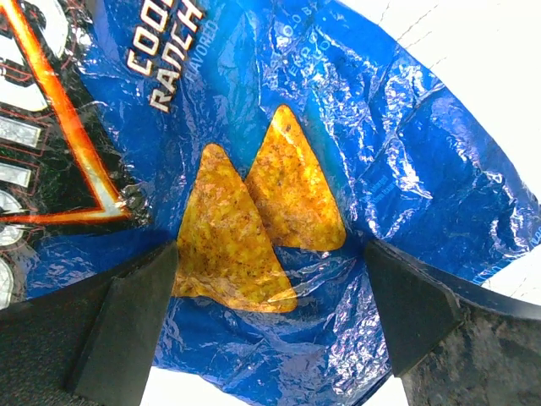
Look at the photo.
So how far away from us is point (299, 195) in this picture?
~0.135 metres
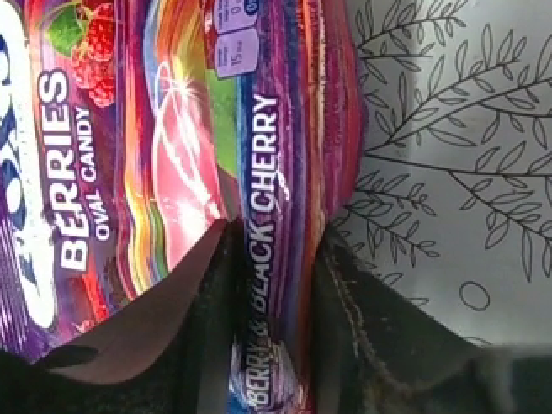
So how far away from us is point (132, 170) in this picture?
~0.157 metres
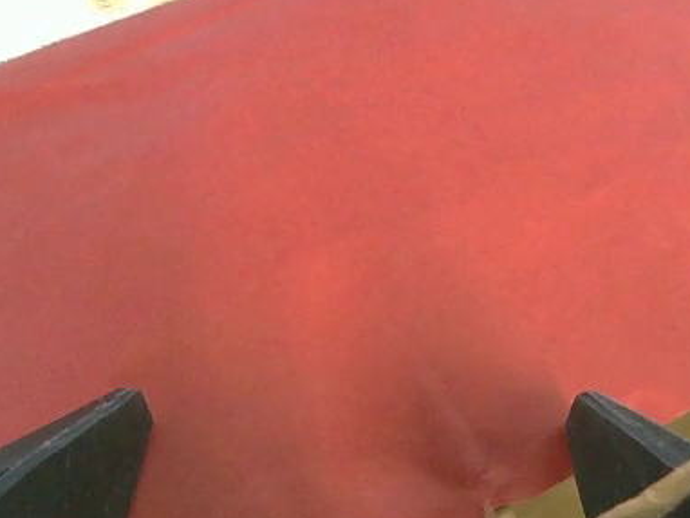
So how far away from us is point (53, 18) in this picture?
~0.413 metres
